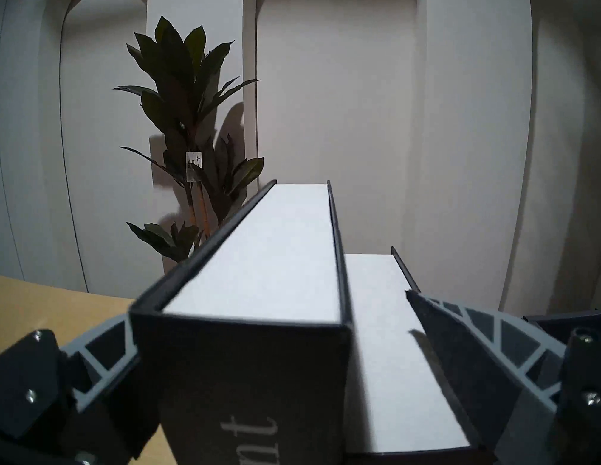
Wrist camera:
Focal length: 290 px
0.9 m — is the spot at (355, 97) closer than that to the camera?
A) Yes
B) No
B
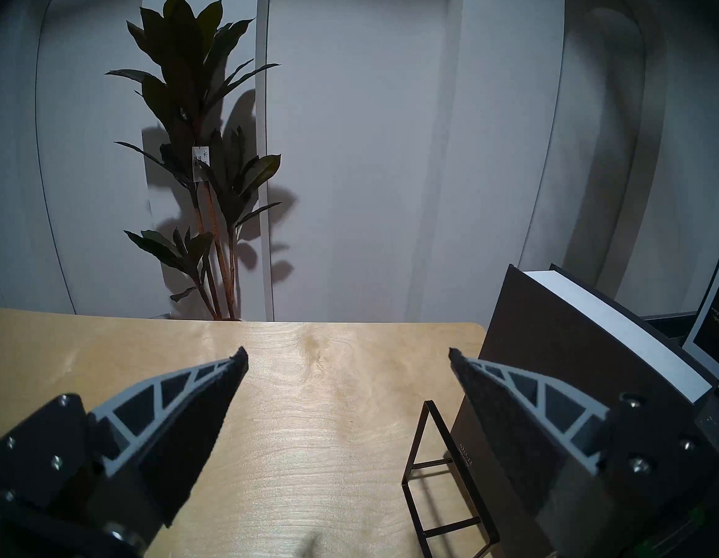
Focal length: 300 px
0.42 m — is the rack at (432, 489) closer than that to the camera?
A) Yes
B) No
A
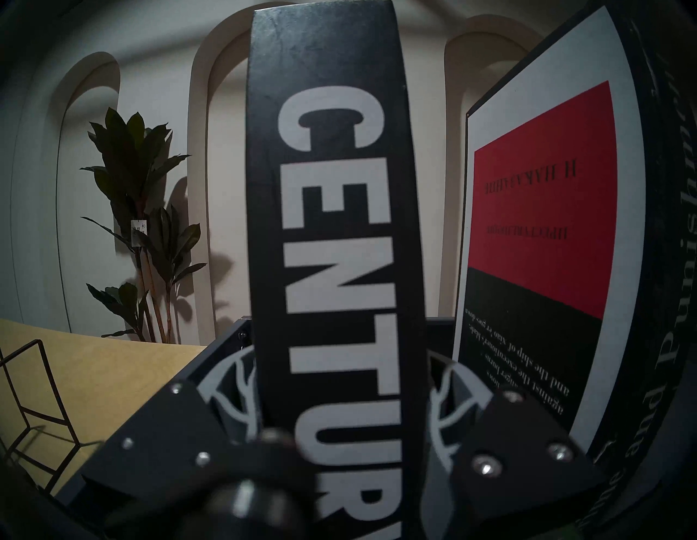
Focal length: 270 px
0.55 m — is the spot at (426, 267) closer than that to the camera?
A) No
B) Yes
A
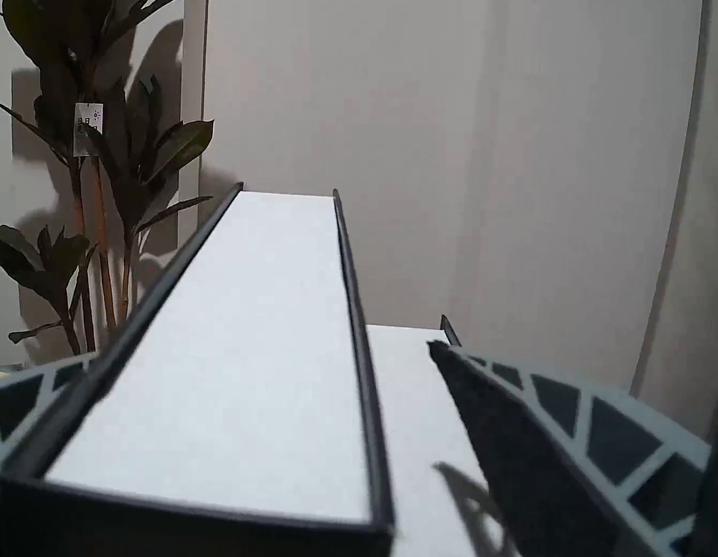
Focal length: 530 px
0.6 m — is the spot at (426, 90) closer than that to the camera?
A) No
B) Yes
A
